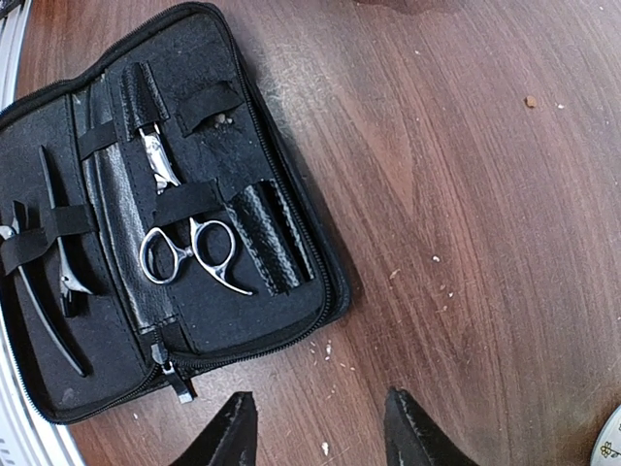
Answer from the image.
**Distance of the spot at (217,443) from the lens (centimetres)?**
About 6.3 cm

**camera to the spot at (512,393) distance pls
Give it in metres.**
About 0.160 m

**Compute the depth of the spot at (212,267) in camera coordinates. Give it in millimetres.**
About 159 mm

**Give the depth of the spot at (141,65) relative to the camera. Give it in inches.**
About 7.0 in

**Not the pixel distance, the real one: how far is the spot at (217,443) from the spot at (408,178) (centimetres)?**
About 15.6 cm

